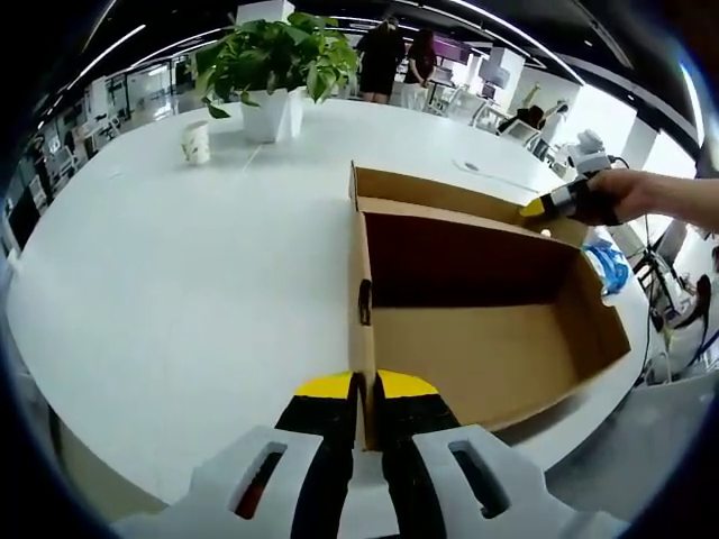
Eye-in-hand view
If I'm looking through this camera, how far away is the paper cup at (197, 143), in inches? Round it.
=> 13 in
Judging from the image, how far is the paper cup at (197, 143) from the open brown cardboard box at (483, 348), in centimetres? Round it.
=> 55 cm
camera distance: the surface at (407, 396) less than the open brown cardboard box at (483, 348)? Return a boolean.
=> True
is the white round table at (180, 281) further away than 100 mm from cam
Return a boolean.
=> True
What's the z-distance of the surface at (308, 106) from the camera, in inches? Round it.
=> 28 in
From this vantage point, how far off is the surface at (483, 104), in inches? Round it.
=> 76 in
